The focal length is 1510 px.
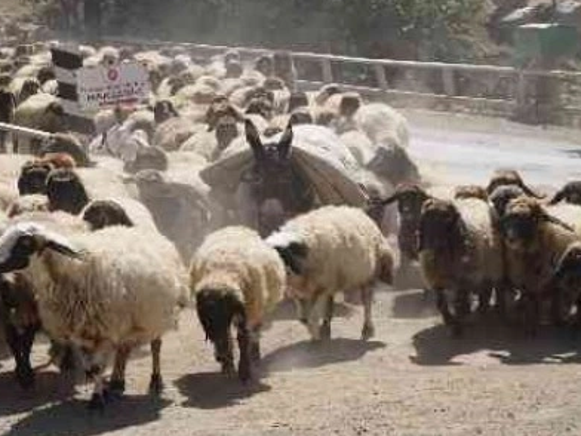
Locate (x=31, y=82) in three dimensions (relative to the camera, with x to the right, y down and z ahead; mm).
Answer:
(-3916, -2056, 22634)

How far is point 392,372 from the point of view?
1004 cm

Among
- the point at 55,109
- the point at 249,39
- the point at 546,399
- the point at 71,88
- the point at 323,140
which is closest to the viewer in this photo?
the point at 546,399

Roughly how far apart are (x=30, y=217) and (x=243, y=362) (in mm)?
1763

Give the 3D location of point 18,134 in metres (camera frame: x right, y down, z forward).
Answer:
(-2.79, -0.86, 15.33)

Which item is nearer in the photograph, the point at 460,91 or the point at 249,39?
the point at 460,91

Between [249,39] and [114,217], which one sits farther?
[249,39]

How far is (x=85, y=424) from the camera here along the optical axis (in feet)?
29.0

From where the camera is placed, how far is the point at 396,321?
12.2 m

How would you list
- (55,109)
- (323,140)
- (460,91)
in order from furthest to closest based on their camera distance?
(460,91), (55,109), (323,140)

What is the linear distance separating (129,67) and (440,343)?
6559 millimetres

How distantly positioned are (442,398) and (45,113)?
1262cm

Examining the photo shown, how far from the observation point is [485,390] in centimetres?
909

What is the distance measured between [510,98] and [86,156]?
1475cm

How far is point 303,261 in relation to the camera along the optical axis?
35.4ft

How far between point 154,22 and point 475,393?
32.4 meters

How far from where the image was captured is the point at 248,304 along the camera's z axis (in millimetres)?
9894

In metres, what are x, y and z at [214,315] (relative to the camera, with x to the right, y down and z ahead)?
(-0.48, 0.61, 9.41)

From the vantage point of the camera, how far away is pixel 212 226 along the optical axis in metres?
13.6

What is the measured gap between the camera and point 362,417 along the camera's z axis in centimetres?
851

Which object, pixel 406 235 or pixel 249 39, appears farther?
pixel 249 39

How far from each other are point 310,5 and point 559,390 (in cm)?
2956

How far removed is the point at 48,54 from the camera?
1206 inches
